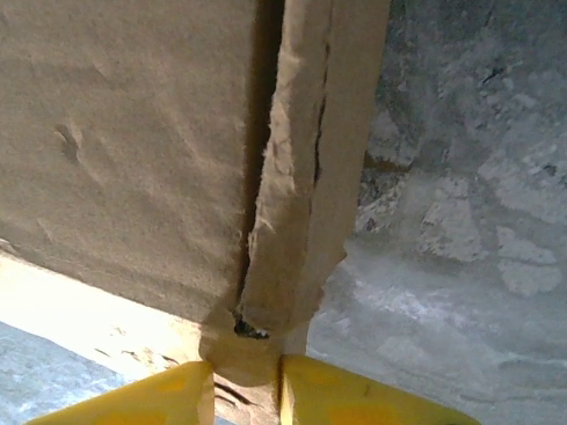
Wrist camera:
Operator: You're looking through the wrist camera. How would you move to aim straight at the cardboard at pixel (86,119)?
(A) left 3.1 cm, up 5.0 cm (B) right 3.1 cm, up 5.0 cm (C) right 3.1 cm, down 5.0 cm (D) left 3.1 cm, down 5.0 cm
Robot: (A)
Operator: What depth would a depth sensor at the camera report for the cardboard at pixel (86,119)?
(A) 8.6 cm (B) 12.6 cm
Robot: (A)
